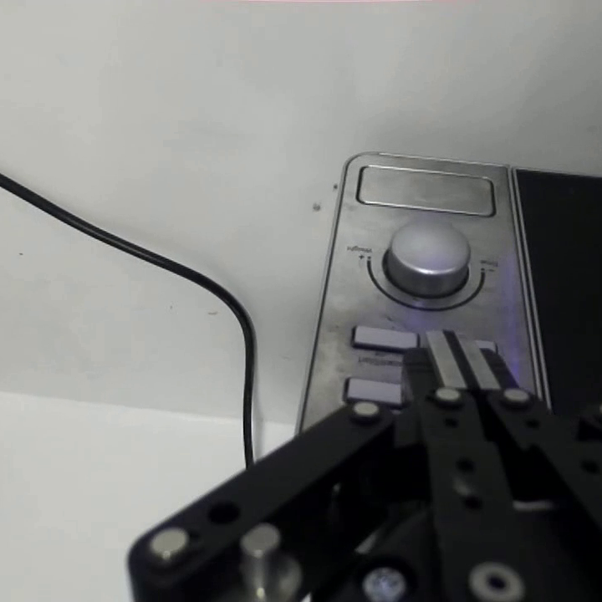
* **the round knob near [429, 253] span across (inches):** 1.2
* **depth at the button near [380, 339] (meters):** 0.197
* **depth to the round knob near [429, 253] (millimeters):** 212
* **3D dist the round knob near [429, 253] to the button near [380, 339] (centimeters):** 4.0
